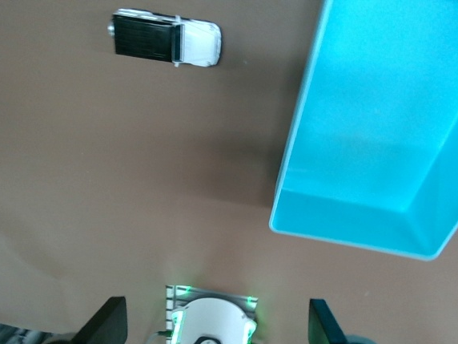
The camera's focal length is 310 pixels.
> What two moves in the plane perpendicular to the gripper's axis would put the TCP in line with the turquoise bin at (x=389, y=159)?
23.5cm to the right, 7.5cm up
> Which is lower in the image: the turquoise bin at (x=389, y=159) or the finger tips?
the finger tips
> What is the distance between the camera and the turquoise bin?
46.0cm
